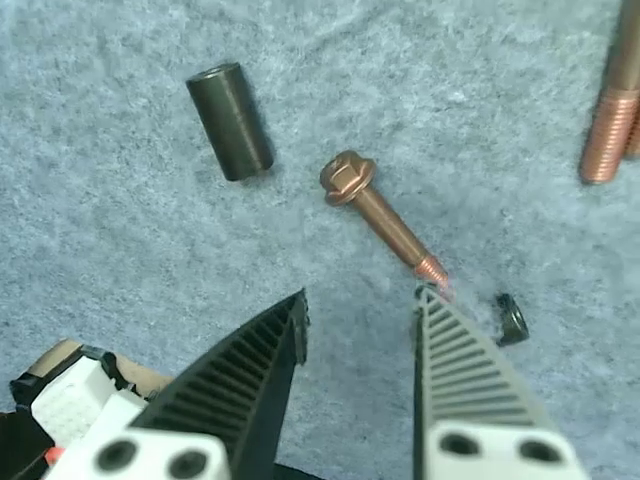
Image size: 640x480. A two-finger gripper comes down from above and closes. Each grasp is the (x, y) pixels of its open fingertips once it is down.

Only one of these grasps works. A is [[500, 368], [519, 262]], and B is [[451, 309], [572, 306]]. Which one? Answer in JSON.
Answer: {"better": "B", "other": "slips"}

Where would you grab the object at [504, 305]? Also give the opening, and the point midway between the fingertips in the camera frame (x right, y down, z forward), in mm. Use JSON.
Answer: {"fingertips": [[468, 325], [555, 319]], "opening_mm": 31, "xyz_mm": [74, 32, 175]}

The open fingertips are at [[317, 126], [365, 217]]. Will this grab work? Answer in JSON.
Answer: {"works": false, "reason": "finger_hits_object"}

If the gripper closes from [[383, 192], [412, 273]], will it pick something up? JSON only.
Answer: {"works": false, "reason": "too_narrow"}

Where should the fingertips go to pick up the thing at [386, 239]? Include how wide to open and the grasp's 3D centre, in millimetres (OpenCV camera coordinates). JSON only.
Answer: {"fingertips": [[350, 245], [433, 204]], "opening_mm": 34, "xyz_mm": [25, -5, 162]}

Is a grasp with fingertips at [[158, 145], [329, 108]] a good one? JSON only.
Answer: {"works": true}

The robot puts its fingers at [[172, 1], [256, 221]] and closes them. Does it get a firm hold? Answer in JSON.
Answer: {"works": true}

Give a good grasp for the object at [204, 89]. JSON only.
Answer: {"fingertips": [[185, 133], [292, 104]]}

